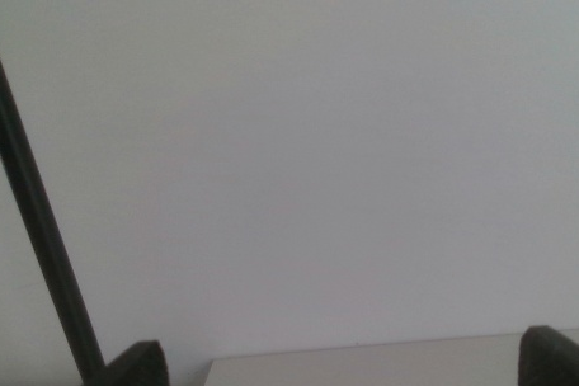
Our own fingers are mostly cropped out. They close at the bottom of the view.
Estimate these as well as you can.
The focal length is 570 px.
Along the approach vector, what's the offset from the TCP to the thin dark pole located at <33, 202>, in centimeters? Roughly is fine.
28 cm
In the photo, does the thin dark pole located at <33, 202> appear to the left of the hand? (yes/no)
yes
